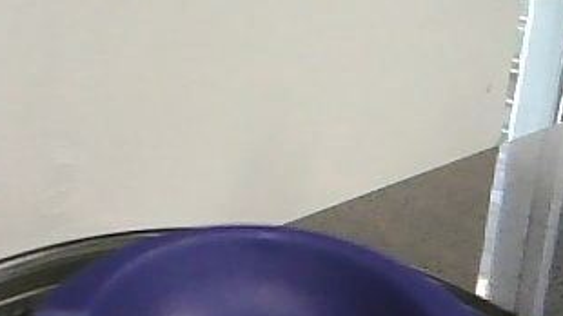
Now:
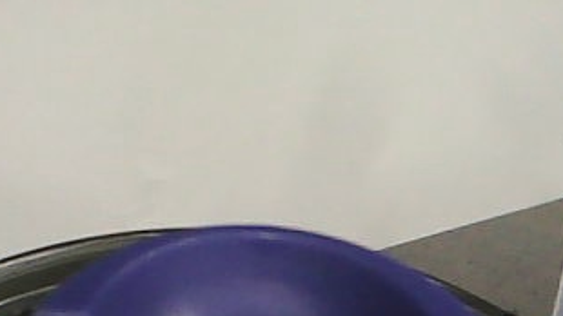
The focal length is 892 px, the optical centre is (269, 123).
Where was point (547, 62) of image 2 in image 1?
[457, 19]
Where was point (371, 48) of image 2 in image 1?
[280, 16]
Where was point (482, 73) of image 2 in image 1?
[393, 34]
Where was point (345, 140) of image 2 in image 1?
[262, 110]
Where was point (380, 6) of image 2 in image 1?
out of view
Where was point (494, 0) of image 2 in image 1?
out of view
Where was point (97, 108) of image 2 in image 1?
out of view
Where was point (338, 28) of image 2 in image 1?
out of view
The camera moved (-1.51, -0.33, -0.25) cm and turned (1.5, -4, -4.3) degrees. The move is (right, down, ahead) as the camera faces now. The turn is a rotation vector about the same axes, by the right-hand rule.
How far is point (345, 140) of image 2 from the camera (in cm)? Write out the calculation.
Same point in image 1: (262, 110)
Lens distortion: small
With the camera's turn undone = (262, 110) rotated by (-1.5, 4, 4.3) degrees = (324, 135)
Shift in x = 324 - 345 = -21 px
Pixels from centre = 324 - 269 = 55 px
Depth = (focal length * move right - pixels from centre * move ahead) / shift = (892 * (-1.51) - 55 * (-0.25)) / (-21) = (-1346.92 - (-13.75)) / (-21) = -1333.17 / (-21) = 63.5 cm
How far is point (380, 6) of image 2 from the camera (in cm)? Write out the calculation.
Same point in image 1: out of view, so can't triangulate
Estimated depth: about 62.2 cm
